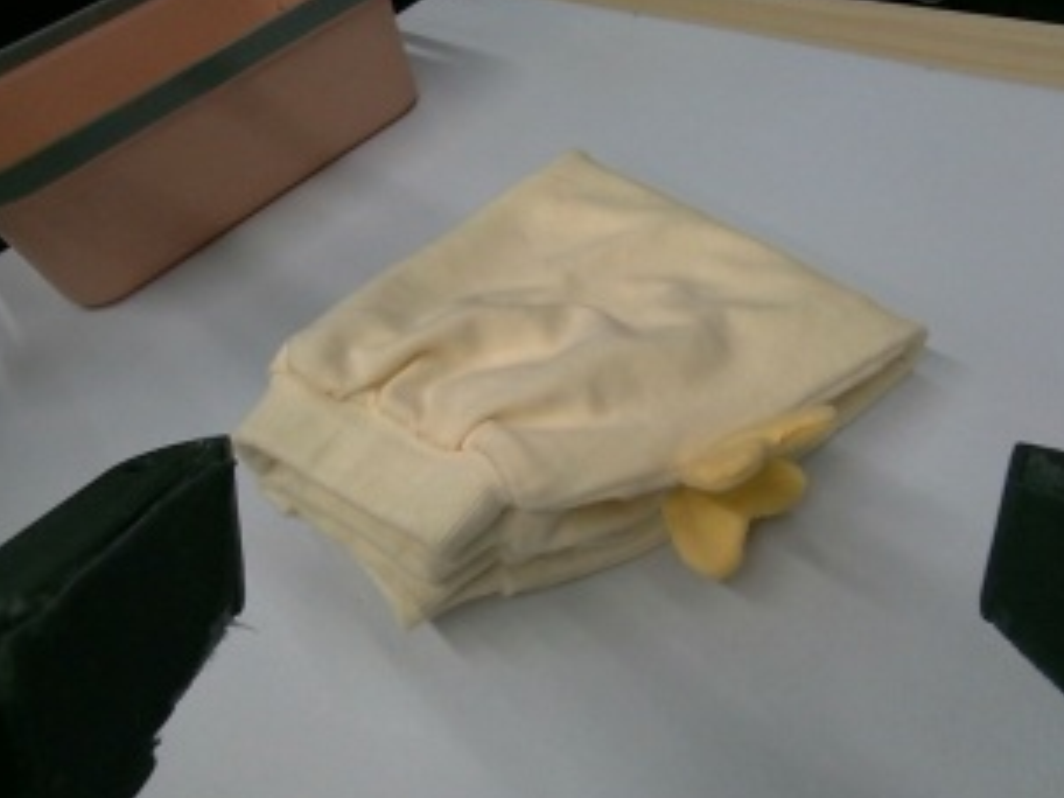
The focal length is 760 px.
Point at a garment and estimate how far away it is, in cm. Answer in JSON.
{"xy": [575, 393], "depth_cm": 21.8}
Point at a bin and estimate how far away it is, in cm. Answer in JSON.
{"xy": [169, 131], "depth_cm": 39.1}
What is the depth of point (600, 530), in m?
0.224
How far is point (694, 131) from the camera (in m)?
0.389
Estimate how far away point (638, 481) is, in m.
0.208
